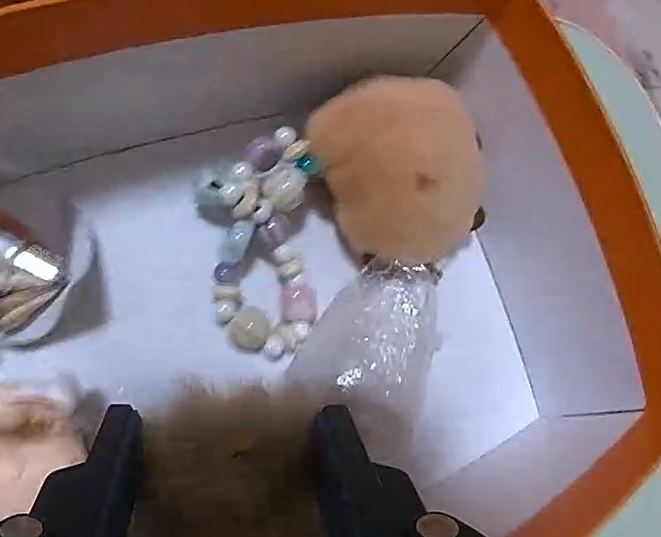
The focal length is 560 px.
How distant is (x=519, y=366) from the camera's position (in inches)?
6.57

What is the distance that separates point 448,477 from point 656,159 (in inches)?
7.47

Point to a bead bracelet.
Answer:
(258,253)

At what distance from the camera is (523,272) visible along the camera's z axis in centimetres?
16.1

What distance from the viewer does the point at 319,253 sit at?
0.149 metres

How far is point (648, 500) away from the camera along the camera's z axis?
7.17 inches

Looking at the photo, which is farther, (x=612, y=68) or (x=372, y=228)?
(x=612, y=68)

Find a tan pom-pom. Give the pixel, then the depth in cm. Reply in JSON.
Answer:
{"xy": [400, 180], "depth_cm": 14.0}

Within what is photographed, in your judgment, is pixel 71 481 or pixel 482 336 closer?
pixel 71 481

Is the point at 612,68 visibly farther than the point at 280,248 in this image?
Yes

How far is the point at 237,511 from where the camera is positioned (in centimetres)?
11.9

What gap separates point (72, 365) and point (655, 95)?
0.811 meters

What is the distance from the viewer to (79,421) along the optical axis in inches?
4.42

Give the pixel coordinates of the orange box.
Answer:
(61,34)

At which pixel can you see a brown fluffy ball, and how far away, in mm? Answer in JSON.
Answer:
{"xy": [226, 491], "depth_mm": 119}

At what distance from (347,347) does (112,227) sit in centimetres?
6.5

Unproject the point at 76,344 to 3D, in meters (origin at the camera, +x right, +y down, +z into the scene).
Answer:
(-0.058, 0.018, 0.119)

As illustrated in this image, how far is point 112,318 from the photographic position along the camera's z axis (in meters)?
0.124

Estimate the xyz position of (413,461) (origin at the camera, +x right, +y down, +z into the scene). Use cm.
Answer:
(2.4, 5.1, 14.5)

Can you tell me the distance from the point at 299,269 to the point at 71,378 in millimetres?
62

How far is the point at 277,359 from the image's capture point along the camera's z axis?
0.451 feet
